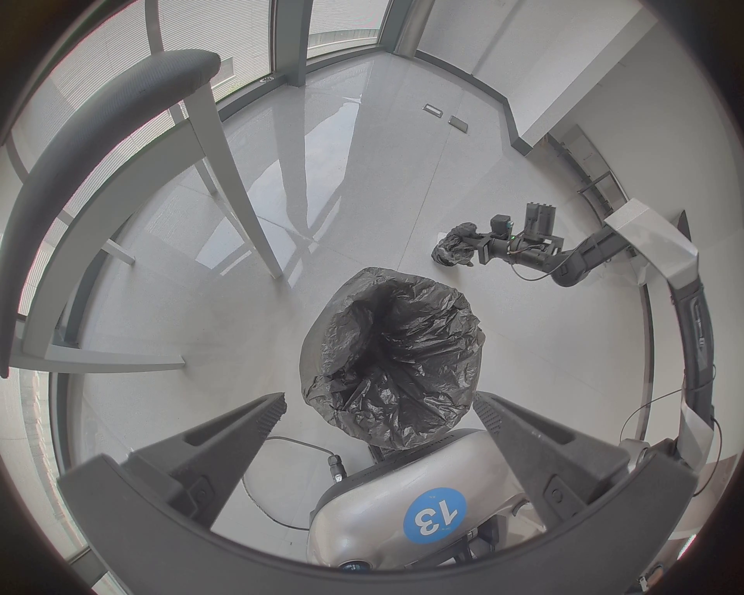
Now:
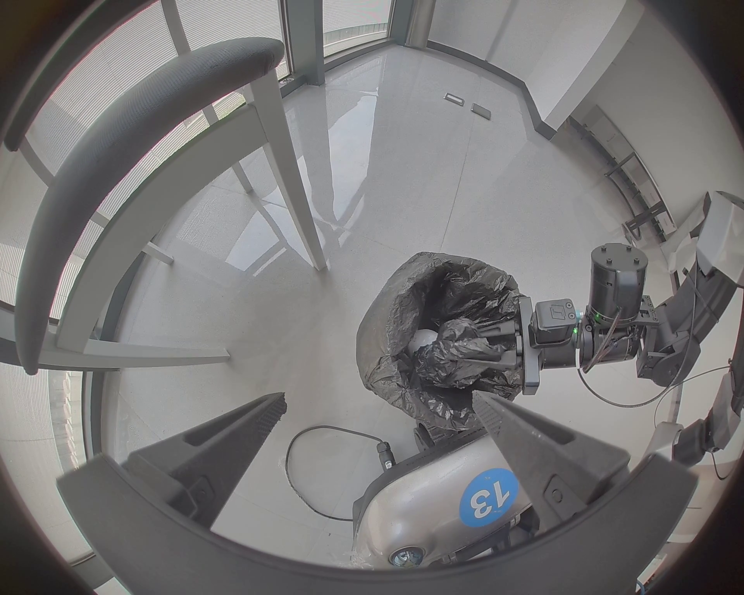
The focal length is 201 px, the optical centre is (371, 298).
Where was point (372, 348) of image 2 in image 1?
[309, 366]
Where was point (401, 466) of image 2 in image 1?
[350, 480]
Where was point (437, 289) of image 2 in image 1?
[384, 305]
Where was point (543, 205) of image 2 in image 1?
[512, 220]
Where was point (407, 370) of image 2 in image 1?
[343, 390]
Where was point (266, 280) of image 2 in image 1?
[223, 286]
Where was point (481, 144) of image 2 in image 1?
[455, 157]
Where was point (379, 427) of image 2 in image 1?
[332, 440]
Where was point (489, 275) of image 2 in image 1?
[436, 294]
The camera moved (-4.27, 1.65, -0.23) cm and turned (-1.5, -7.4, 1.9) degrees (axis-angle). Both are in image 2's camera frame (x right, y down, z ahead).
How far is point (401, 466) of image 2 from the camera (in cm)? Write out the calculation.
In image 1: (350, 480)
Lens distortion: too large to triangulate
Depth ~ 24.9 cm
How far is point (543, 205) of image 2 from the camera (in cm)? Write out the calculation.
In image 1: (512, 220)
Lens distortion: too large to triangulate
Depth ~ 65.0 cm
